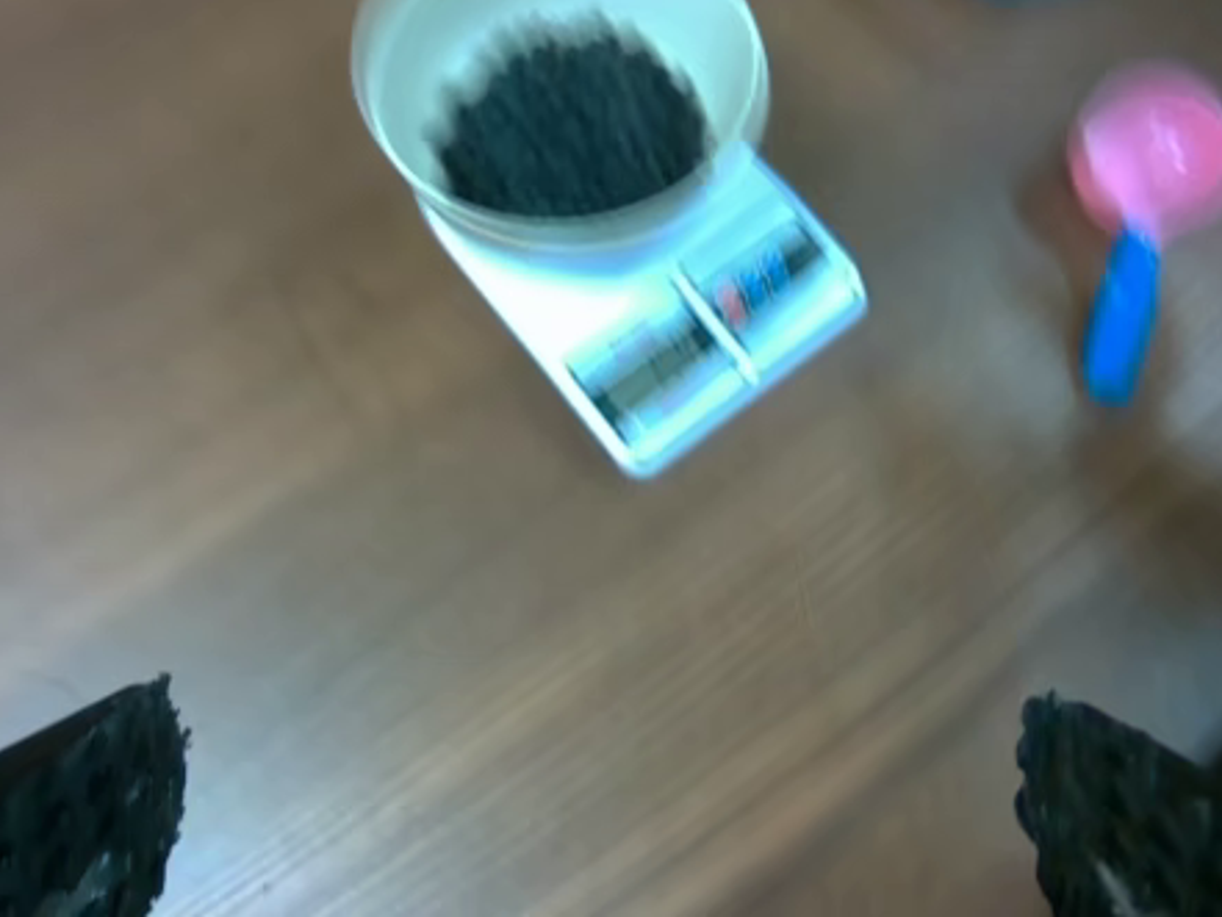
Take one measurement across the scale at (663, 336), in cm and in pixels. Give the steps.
True span ≈ 15.2 cm
Edges: (529, 350), (767, 164)
Span in the image = √((767 − 529)² + (350 − 164)²) = 302 px
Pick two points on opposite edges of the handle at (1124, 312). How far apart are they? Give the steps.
True span ≈ 8.5 cm
Edges: (1100, 403), (1144, 237)
Span in the image = √((1144 − 1100)² + (403 − 237)²) = 172 px
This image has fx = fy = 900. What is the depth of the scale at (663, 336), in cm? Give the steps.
Distance = focal length × true span / span in the image = 900 × 15.2 / 302 = 45.3 cm
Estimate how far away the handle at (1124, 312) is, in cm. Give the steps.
Distance = focal length × true span / span in the image = 900 × 8.5 / 172 = 44.5 cm
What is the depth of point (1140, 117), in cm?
46.2
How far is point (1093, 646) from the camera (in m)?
0.41
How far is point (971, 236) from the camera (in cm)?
46.7
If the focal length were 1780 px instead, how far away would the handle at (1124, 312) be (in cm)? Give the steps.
Distance = focal length × true span / span in the image = 1780 × 8.5 / 172 = 88.0 cm
